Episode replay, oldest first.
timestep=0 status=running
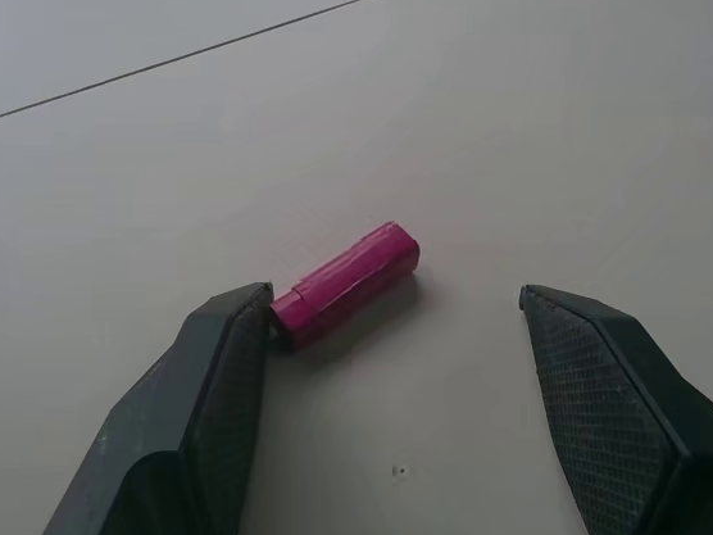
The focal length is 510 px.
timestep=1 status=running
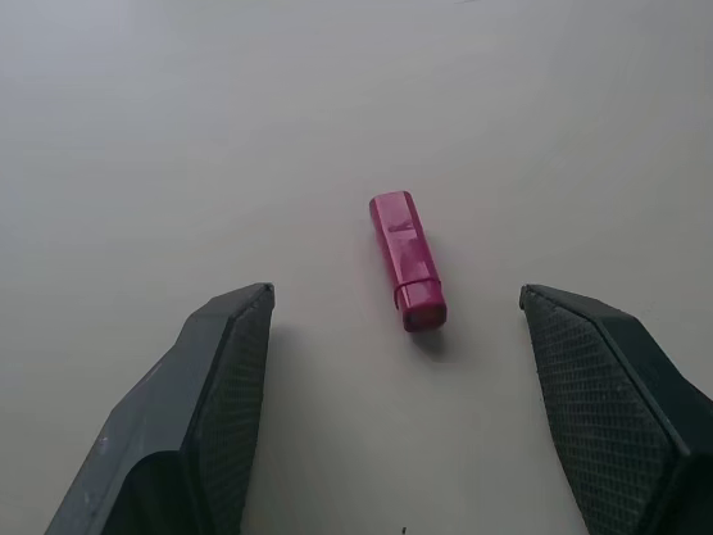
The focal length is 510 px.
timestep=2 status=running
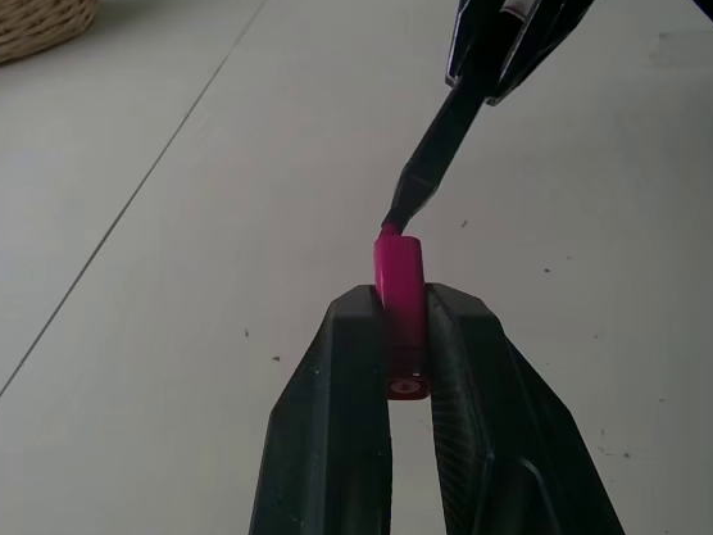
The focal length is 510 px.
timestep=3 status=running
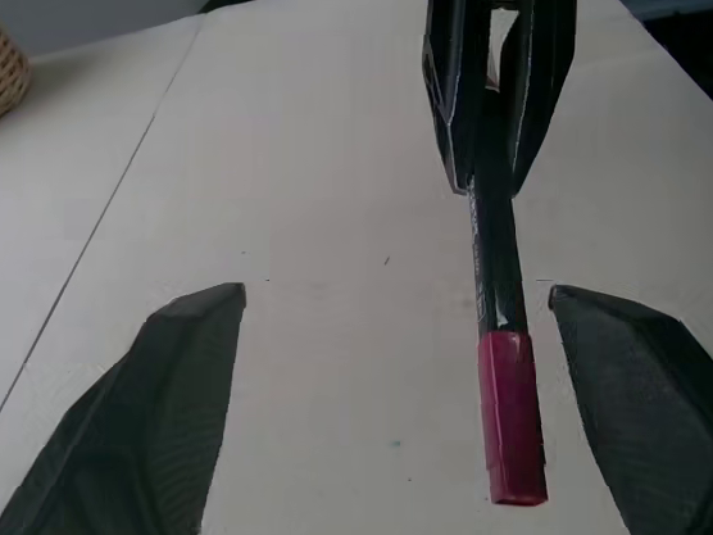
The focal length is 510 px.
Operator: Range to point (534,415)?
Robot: approx. 9.8 cm
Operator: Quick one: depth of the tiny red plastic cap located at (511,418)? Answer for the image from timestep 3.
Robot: approx. 9.7 cm
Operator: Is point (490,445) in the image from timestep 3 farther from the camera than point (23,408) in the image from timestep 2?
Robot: no
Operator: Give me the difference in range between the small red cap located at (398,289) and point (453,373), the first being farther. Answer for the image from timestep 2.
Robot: approx. 2.1 cm
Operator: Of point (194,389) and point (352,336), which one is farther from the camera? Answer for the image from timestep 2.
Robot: point (194,389)
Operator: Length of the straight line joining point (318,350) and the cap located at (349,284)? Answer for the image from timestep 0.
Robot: approx. 1.5 cm
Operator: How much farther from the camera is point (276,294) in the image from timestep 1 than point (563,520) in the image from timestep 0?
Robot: 2.7 cm
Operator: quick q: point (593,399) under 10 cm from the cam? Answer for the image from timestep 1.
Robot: yes
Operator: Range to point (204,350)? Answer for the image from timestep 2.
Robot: approx. 20.0 cm
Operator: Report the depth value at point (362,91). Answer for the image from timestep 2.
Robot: approx. 33.0 cm
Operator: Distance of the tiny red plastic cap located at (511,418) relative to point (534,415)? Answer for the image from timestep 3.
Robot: approx. 0.5 cm
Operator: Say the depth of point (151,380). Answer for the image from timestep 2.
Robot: approx. 19.3 cm
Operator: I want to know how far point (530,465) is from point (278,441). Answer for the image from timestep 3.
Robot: approx. 11.3 cm
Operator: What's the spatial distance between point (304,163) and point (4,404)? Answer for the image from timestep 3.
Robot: approx. 19.6 cm
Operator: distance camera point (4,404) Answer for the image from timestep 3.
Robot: approx. 22.9 cm
